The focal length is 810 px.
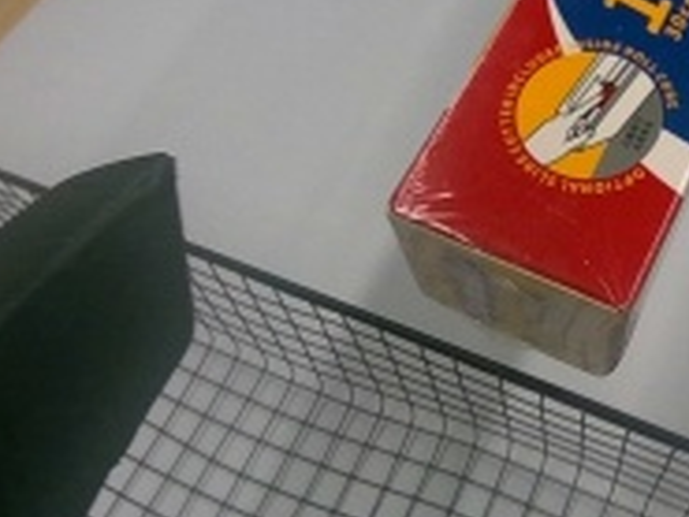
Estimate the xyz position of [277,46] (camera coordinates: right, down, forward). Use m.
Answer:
(-0.034, -0.113, 0.436)

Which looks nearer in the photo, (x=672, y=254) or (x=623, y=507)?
(x=623, y=507)

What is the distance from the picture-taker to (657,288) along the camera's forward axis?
12.67 inches

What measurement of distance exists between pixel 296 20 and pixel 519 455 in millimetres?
265

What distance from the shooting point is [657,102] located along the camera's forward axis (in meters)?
0.151

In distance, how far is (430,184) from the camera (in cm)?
15.5

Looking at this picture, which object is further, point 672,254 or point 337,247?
point 337,247

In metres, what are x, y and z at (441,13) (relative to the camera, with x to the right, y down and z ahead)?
(0.052, -0.132, 0.426)

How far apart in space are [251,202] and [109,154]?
83 millimetres

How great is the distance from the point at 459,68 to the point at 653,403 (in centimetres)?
19.5

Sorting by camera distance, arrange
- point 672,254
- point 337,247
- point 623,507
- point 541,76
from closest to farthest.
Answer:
point 541,76 → point 623,507 → point 672,254 → point 337,247

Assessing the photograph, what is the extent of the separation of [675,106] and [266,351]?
22.9 cm

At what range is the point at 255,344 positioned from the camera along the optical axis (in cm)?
34.7

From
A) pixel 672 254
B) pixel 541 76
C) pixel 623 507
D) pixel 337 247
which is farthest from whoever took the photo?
pixel 337 247

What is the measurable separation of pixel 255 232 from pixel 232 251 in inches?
0.51

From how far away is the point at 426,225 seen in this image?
0.151 meters

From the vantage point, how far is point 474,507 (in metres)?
0.295

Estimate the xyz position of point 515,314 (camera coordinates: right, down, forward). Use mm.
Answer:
(35, 11, 163)

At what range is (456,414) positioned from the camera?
31.5 cm

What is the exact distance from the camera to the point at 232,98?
0.422 meters

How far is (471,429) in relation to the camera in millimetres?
310

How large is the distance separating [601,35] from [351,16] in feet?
0.962
